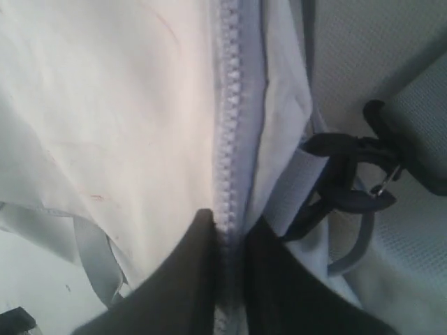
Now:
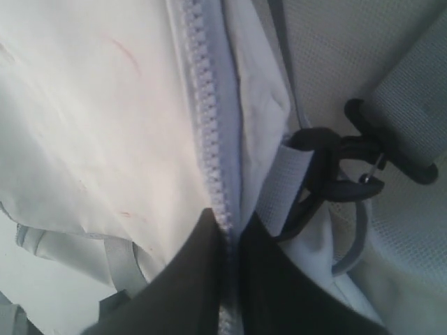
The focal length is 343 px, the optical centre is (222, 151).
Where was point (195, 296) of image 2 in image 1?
on the gripper
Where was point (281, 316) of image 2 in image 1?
on the gripper
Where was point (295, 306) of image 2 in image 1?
on the gripper
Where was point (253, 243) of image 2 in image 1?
on the gripper
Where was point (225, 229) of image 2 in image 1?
moved
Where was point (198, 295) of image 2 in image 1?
on the gripper
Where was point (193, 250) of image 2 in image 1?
on the gripper
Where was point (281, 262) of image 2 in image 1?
on the gripper
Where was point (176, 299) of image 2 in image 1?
on the gripper
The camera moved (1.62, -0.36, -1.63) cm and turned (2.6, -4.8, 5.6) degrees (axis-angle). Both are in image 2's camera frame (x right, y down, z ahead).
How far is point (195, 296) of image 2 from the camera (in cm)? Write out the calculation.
Match in image 1: it moves with the camera, so can't triangulate
Depth ≈ 7.0 cm
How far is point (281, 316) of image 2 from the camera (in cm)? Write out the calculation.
Match in image 1: it moves with the camera, so can't triangulate
Depth ≈ 6.3 cm
